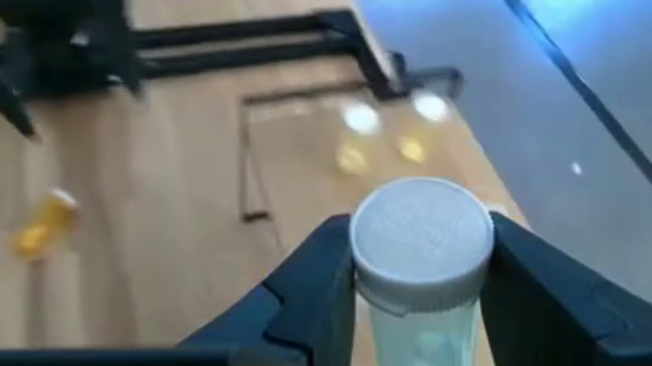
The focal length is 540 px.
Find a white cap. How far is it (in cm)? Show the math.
Location: (421, 226)
Edge pixels: (352, 246), (492, 246)
Size in the image = 492 − 352 = 140 px
Real size ≈ 2.4 cm
Depth = focal length × real size / size in the image = 540 × 2.4 / 140 = 9.3 cm
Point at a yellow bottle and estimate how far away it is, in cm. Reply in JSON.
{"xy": [51, 225], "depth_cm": 51.1}
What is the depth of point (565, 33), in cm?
241.1
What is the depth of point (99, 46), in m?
0.63
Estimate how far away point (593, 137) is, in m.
2.00
